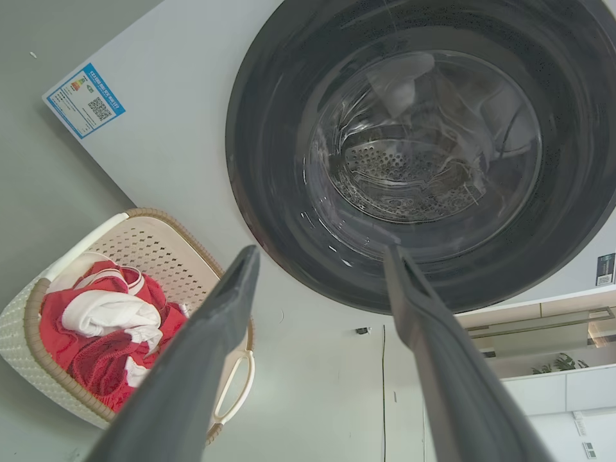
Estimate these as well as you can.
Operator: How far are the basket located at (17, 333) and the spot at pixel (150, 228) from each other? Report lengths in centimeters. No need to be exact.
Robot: around 20 cm
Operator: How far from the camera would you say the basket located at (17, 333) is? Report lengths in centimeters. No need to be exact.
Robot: around 28 cm
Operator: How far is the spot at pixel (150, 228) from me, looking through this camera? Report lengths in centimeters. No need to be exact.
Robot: around 44 cm
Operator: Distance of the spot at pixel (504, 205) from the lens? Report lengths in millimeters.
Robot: around 423 mm
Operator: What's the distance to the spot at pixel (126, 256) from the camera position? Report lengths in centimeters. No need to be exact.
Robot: around 48 cm
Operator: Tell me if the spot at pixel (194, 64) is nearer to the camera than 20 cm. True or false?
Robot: false
